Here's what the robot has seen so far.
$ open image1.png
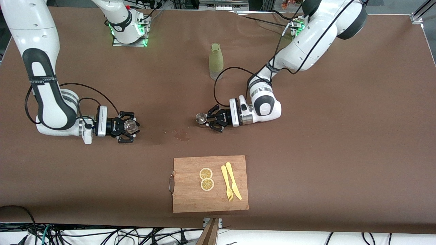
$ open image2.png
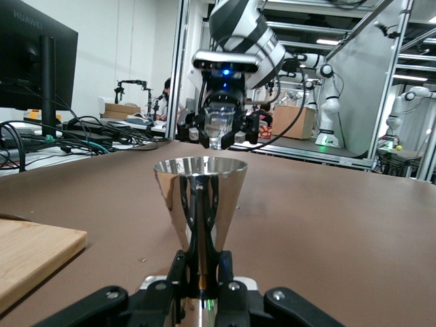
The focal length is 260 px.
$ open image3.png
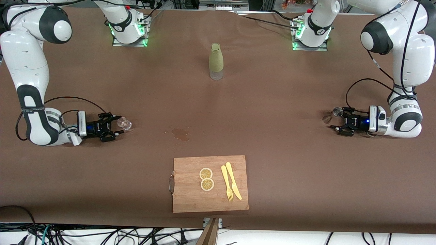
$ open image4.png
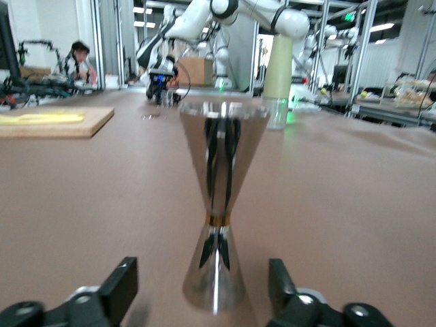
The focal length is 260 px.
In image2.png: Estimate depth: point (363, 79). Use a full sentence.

The picture puts point (363, 79) at a depth of 2203 millimeters.

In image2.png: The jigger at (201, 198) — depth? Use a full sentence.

The distance between the camera and the jigger at (201, 198) comes out to 116 millimeters.

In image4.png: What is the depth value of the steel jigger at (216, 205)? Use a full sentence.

The camera sees the steel jigger at (216, 205) at a depth of 157 millimeters.

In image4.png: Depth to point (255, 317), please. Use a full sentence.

Relative to the camera, point (255, 317) sits at a depth of 150 millimeters.

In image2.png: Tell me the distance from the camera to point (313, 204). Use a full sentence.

The range from the camera to point (313, 204) is 597 millimeters.

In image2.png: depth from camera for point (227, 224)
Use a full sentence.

The picture puts point (227, 224) at a depth of 132 millimeters.

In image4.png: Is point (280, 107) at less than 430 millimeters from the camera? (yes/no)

no

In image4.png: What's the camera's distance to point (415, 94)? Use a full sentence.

Point (415, 94) is at a depth of 1703 millimeters.

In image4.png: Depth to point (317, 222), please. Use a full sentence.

Point (317, 222) appears at a camera distance of 256 millimeters.

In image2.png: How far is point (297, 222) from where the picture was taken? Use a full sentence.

Point (297, 222) is at a depth of 479 millimeters.

